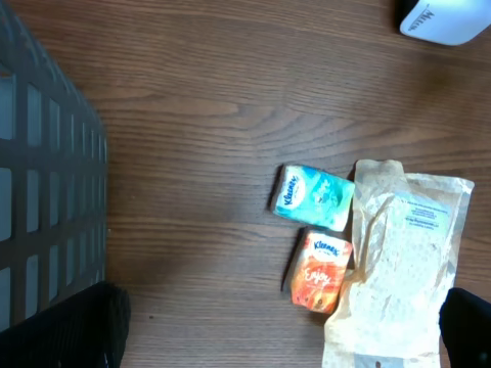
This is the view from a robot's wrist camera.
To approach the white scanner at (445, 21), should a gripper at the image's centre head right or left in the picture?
right
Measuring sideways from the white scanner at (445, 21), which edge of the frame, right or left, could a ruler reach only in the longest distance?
left
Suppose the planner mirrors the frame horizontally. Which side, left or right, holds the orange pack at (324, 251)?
left
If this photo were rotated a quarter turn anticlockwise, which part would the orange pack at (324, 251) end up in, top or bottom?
top
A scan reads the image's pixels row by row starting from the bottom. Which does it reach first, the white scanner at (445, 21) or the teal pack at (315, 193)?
the teal pack
